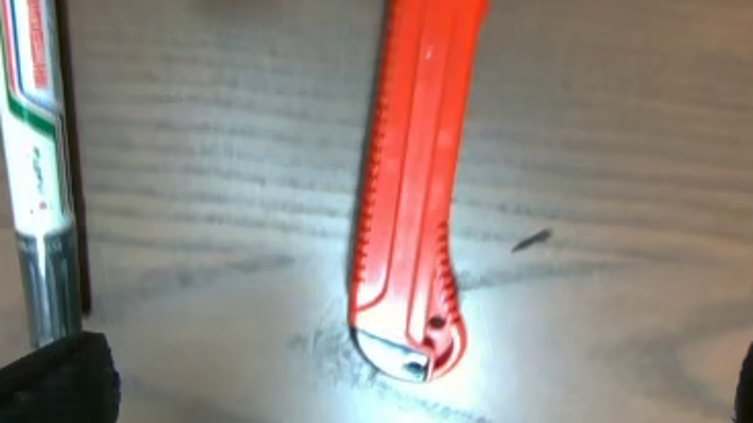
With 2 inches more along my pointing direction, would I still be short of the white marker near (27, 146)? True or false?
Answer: true
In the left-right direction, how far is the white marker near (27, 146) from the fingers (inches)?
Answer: 3.9 inches to the left, more or less.
